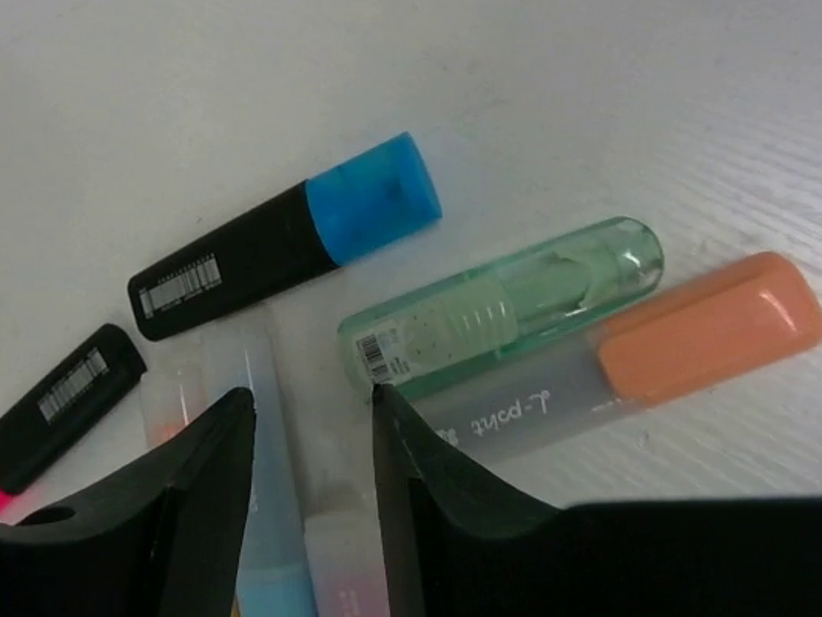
Sighting down the gripper, is the blue-capped black marker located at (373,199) within 2 inches of that line? Return a boolean. True
Going 1.2 inches along the direction the fingers point: short of the blue-capped black marker still? Return a boolean. True
Give me the side offset to the orange highlighter located at (748,315), measured from the fingertips. Right by 3.7 inches
From this vantage point, how far off is the orange highlighter located at (748,315)? 5.1 inches
